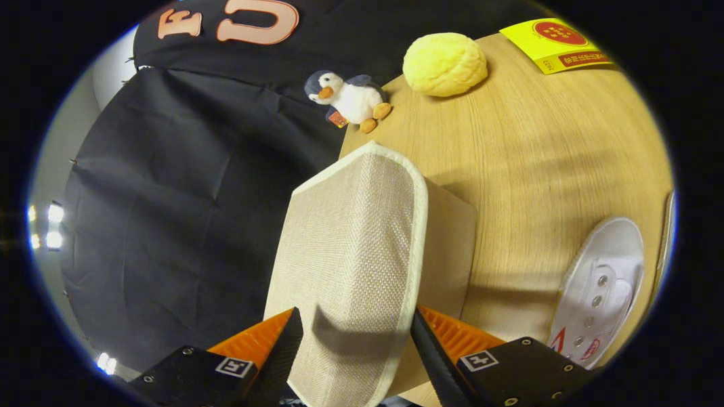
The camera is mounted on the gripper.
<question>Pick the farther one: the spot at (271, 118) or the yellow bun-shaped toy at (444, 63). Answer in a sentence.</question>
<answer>Seen from the camera, of the spot at (271, 118) and the yellow bun-shaped toy at (444, 63) the further one is the spot at (271, 118).</answer>
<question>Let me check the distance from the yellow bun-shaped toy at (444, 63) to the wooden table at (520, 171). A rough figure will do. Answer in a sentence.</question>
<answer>The distance from the yellow bun-shaped toy at (444, 63) to the wooden table at (520, 171) is 215 mm.</answer>
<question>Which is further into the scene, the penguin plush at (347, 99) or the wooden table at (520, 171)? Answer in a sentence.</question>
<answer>Of the penguin plush at (347, 99) and the wooden table at (520, 171), the one with the larger depth is the penguin plush.</answer>
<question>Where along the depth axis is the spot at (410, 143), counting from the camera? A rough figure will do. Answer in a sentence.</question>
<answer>The range from the camera to the spot at (410, 143) is 424 mm.</answer>
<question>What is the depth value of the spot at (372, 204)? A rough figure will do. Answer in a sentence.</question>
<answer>The spot at (372, 204) sits 142 mm from the camera.</answer>
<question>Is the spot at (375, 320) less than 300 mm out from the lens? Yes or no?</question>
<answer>yes</answer>
